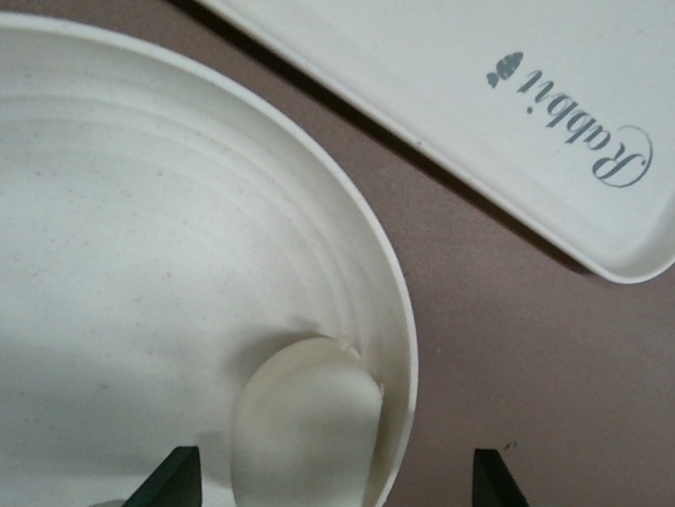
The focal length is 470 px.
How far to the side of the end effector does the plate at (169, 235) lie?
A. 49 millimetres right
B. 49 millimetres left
B
